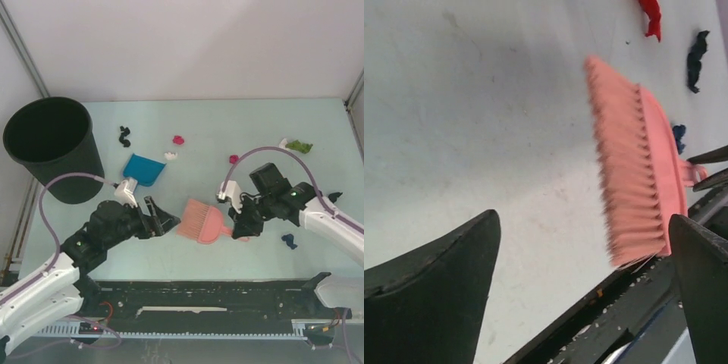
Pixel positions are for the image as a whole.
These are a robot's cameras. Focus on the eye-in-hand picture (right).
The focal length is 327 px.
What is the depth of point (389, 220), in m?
0.206
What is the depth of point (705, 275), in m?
0.102
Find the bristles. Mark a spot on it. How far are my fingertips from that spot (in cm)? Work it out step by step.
Where the fingertips would meet: pixel (582, 222), depth ~ 14.9 cm
Bristles: pixel (633, 173), depth ~ 20.1 cm
Ahead = object depth - fingertip depth = 20.1 - 14.9 = 5.2 cm
Right of the fingertips ~ 3.1 cm
Down from the fingertips ~ -2.3 cm
Distance = sqrt(ahead**2 + right**2 + down**2) = sqrt(5.2**2 + 3.1**2 + (-2.3)**2) = 6.5 cm
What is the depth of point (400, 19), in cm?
22.0
